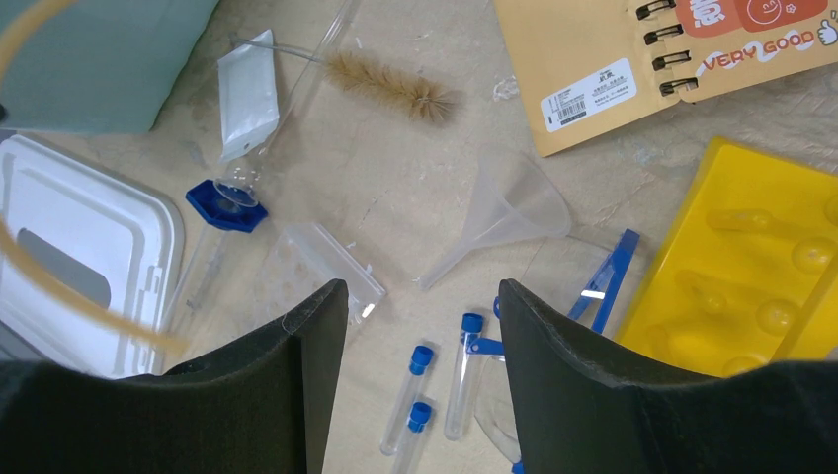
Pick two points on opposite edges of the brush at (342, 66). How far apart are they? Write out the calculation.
Real size ≈ 2.5 cm
Endpoints: (335, 86), (349, 51)
Size in the image = sqrt((349 - 335)^2 + (86 - 51)^2) = 38 px
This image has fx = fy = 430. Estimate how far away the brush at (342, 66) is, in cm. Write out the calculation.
Distance from the camera = focal length * real size / size in the image = 430 * 2.5 / 38 = 28.3 cm
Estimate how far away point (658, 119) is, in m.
0.225
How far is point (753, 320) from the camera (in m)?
0.202
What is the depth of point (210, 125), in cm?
35.6
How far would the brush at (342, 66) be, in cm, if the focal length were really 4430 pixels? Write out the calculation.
Distance from the camera = focal length * real size / size in the image = 4430 * 2.5 / 38 = 291.4 cm
